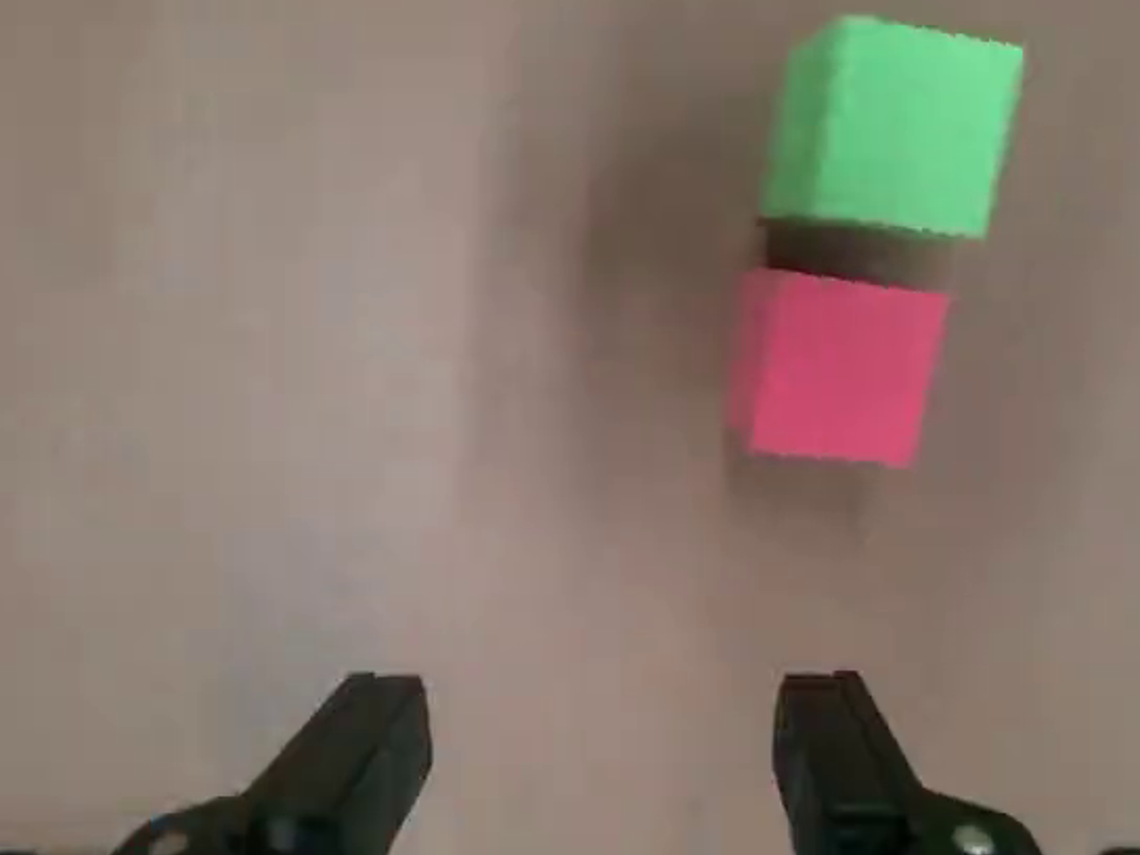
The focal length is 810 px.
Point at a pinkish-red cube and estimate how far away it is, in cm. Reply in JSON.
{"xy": [837, 355], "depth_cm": 27.5}
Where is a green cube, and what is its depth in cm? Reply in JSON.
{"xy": [893, 114], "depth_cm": 25.6}
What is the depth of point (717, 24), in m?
0.295
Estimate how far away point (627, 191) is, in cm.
30.5
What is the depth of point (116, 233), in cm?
28.5
